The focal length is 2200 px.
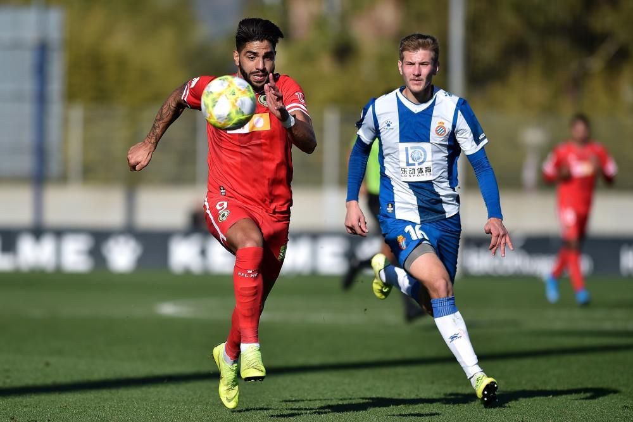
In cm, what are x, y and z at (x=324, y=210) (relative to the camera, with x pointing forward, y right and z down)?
(5275, 19, -2)

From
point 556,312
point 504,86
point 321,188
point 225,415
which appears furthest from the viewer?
point 504,86

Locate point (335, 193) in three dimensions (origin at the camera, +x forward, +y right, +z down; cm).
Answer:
(5225, 46, -41)

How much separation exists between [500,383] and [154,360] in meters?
3.72

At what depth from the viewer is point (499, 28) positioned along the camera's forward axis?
70312 mm

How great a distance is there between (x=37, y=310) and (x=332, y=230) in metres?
23.6

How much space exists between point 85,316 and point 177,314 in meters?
1.33

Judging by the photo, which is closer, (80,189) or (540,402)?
(540,402)

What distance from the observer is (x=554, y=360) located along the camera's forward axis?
18.6m

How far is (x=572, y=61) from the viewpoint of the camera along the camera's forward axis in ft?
231

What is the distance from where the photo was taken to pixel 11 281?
37969 mm

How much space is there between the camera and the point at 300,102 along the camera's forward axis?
42.7 feet

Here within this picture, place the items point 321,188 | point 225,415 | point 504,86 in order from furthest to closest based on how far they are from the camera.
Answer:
point 504,86 > point 321,188 > point 225,415

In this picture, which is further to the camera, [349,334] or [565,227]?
[565,227]

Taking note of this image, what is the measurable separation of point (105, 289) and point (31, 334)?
12790 mm

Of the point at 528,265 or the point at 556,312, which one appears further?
the point at 528,265

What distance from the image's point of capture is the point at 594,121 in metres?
53.5

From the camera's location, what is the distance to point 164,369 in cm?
1737

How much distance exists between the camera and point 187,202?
57.8 m

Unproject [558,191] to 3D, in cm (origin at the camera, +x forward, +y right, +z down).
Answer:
(3123, 344, -27)

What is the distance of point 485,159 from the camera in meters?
13.6

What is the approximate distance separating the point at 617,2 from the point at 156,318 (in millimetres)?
44946

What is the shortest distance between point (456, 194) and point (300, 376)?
317cm
